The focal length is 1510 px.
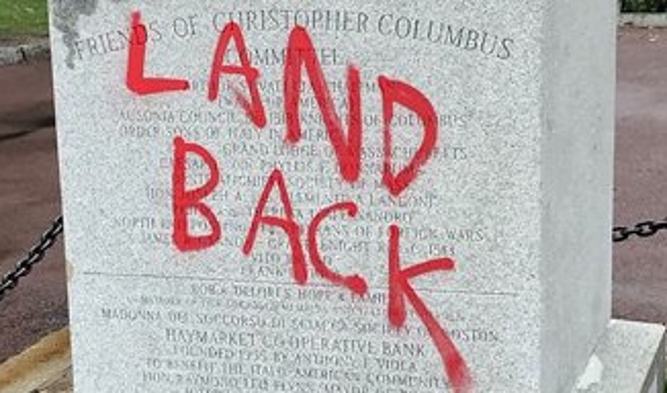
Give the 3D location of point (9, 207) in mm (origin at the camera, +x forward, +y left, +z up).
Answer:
(10641, 2292, -80)

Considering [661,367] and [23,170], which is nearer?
[661,367]

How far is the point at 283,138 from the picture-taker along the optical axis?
4806mm

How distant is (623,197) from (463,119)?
6056mm

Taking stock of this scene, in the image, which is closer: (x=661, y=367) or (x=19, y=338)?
(x=661, y=367)

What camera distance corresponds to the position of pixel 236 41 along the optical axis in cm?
479

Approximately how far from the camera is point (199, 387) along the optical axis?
16.6ft

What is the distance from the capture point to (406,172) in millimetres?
4686

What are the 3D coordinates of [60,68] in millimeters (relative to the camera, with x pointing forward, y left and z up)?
(5017, 907, 424)

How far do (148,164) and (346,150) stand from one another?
70cm

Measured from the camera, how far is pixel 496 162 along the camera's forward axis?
15.1 ft

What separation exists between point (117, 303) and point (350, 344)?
838 millimetres

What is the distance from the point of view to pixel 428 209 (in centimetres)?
469

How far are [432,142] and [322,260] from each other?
21.4 inches

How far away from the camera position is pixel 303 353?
4918 mm

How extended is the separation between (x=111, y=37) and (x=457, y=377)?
1.57 metres

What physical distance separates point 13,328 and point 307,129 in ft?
11.1

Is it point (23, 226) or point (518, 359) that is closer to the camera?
point (518, 359)

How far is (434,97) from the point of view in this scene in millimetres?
4612

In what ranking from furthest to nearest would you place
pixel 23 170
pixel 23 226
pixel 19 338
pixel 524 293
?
pixel 23 170
pixel 23 226
pixel 19 338
pixel 524 293

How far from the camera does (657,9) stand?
24065 millimetres

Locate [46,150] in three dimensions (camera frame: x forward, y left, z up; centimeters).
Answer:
(1307, 249, 40)

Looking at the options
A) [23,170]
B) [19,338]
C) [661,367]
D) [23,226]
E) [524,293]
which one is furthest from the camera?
[23,170]
